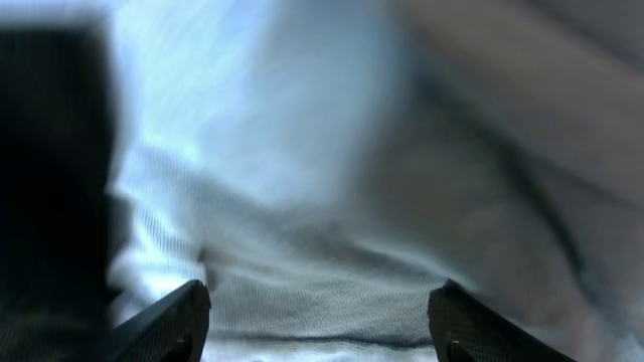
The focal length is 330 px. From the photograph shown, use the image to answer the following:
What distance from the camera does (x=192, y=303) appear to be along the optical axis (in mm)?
85

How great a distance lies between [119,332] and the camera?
2.46 inches

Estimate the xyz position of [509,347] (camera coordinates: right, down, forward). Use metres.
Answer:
(0.035, 0.031, 0.059)

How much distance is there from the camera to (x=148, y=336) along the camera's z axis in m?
0.064

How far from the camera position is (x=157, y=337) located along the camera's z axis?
0.220 ft

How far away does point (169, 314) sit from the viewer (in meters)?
0.072

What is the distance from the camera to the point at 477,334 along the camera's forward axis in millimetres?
69

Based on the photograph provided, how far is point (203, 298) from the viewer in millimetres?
94

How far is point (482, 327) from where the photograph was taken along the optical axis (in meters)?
0.067

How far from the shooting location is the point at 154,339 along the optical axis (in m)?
0.066

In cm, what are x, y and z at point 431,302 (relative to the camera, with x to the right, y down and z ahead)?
(3.3, 3.6, 9.5)
